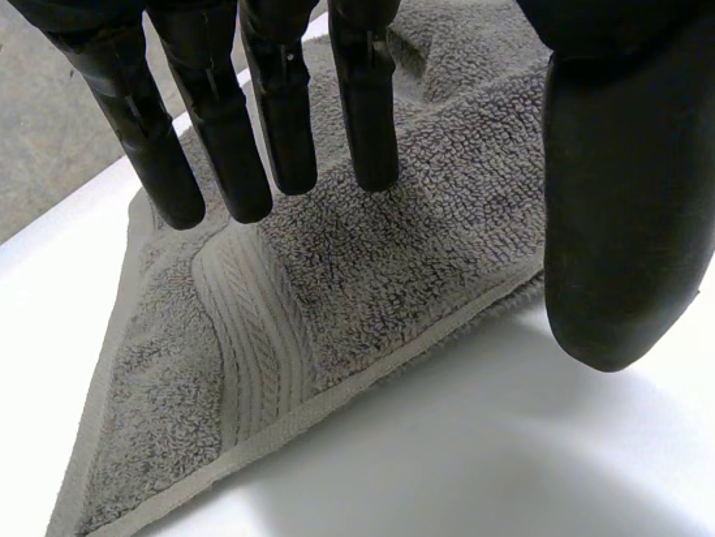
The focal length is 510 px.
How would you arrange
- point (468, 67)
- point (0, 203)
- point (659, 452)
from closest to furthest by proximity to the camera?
point (659, 452) < point (468, 67) < point (0, 203)

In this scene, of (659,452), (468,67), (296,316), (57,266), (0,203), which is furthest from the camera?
(0,203)

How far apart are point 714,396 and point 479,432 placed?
0.050 metres

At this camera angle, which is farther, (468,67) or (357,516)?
(468,67)

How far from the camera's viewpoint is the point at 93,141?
0.608 m

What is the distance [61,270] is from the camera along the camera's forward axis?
394 millimetres

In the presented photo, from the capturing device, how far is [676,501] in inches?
3.75

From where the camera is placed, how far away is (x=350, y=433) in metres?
0.134

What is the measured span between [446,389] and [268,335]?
65 mm

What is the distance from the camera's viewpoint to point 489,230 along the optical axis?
159 millimetres

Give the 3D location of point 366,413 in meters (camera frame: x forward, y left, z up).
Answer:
(0.136, -0.002, -0.039)

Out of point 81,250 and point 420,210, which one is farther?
point 81,250

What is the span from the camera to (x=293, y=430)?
0.143 metres

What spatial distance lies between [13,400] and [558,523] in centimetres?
27.3

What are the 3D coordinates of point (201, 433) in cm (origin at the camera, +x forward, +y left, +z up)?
(15.5, 4.8, -5.1)

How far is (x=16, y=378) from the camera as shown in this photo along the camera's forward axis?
0.281 m

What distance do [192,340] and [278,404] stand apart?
5.3 cm

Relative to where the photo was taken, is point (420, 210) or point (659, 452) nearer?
point (659, 452)

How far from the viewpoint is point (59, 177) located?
0.600 metres

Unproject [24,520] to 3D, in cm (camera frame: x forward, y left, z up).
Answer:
(18.8, 12.5, -9.4)

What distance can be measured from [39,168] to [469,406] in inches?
24.50

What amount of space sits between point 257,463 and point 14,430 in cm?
16.8

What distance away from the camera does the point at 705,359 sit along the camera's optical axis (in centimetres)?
11.0
